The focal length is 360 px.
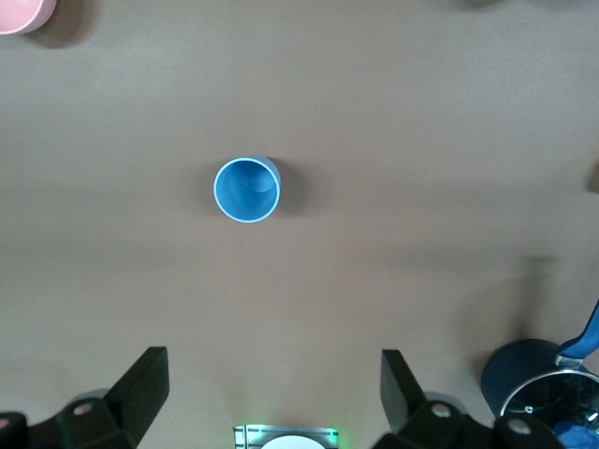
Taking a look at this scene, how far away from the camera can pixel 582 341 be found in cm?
50.2

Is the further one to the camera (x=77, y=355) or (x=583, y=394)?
(x=77, y=355)

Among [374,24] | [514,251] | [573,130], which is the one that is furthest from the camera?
[514,251]

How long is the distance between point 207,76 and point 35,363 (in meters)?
0.599

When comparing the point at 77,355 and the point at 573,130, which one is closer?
the point at 573,130

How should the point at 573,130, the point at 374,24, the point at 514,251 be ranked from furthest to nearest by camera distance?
the point at 514,251 > the point at 573,130 > the point at 374,24

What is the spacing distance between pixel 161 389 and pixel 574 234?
615 mm

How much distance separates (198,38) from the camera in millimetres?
472

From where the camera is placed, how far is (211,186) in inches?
21.08

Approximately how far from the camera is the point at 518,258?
556 millimetres

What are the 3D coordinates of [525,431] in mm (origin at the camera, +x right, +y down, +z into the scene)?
(57, 53, 92)

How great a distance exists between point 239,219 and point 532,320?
1.657ft

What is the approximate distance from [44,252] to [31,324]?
0.147 metres

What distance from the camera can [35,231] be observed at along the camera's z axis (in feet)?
1.865

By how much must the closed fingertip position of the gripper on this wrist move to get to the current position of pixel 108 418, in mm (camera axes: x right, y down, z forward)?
(-45, -4, -60)

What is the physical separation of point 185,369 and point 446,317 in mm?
461

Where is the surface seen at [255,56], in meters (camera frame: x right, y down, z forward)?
(-0.062, -0.224, 0.477)

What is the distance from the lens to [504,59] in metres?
0.469

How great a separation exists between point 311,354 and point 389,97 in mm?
433

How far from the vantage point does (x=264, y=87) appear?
48.9cm

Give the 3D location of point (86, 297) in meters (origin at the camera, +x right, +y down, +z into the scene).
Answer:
(-0.362, 0.121, 0.604)

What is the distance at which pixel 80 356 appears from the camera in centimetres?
64.4

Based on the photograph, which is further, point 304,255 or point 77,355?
point 77,355

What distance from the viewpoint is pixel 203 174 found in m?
0.530

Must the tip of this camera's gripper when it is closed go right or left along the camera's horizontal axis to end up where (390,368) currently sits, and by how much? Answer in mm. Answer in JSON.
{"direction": "right", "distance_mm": 43}

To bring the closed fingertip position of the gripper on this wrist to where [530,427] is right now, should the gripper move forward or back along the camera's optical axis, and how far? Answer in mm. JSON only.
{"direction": "back", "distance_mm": 71}

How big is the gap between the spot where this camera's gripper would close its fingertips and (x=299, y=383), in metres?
0.531
